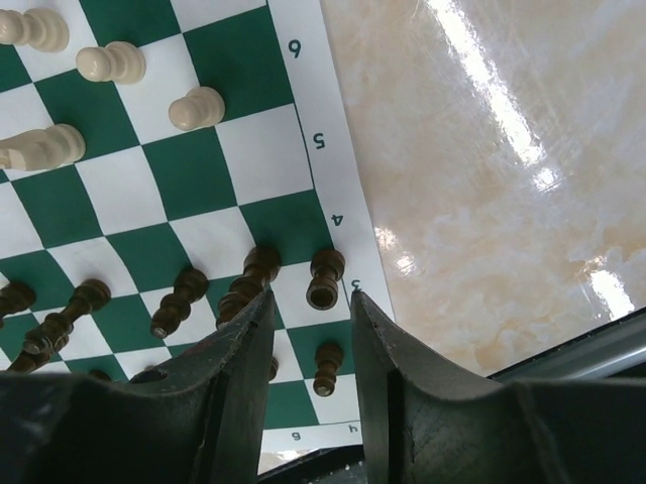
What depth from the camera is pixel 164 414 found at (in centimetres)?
4.6

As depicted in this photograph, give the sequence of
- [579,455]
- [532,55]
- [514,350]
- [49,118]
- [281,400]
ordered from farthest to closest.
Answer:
[281,400] → [514,350] → [49,118] → [532,55] → [579,455]

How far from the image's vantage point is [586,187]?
167mm

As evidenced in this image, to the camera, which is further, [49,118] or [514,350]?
[514,350]

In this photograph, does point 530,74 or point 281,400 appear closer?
point 530,74

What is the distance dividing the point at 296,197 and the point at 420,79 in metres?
0.071

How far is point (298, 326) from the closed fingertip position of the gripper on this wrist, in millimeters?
69

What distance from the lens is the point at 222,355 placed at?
8.5 cm

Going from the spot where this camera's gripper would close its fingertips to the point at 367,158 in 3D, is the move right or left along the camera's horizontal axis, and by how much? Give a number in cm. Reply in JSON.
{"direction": "right", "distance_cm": 2.3}

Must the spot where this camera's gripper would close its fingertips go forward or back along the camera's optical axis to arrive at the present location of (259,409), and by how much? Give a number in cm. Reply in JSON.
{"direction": "back", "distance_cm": 3.9}

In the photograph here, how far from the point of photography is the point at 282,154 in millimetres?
173

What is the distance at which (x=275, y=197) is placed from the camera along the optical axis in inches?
7.13

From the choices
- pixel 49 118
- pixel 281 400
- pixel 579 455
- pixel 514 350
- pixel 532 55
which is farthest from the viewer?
pixel 281 400

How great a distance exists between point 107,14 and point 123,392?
17.4cm

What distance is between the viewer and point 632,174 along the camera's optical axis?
163 mm

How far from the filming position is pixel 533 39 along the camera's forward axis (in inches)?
5.75

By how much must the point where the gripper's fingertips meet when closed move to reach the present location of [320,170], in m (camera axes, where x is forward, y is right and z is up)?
(0.025, 0.003, 0.053)

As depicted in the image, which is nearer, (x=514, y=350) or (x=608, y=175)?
(x=608, y=175)

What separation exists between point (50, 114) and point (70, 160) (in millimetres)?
23

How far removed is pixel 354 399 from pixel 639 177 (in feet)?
0.585

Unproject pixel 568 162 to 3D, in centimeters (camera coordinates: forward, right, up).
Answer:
(16.3, 10.3, 3.4)

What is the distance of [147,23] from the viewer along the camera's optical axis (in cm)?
15.7

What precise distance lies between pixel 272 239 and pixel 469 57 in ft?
0.375

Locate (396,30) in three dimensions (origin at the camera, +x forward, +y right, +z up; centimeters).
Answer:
(15.0, 2.8, 8.2)

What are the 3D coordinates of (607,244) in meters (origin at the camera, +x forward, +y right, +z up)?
(0.177, 0.128, 0.000)

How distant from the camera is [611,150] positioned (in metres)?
0.160
